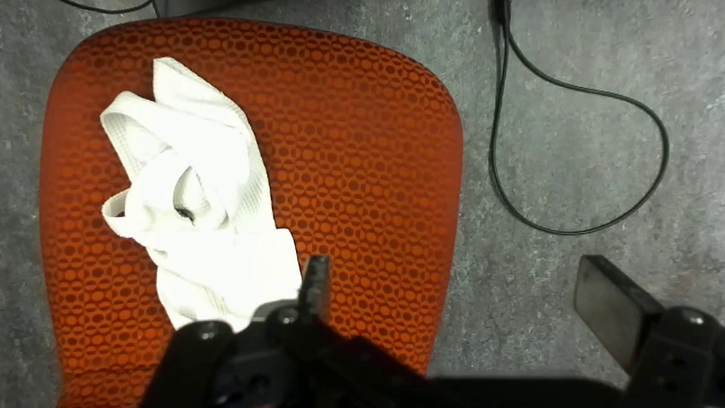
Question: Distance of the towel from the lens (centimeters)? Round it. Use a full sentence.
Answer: In camera coordinates, the towel has a depth of 54 centimetres.

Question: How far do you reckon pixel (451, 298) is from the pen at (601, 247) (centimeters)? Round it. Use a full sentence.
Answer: There isn't a pen in this view.

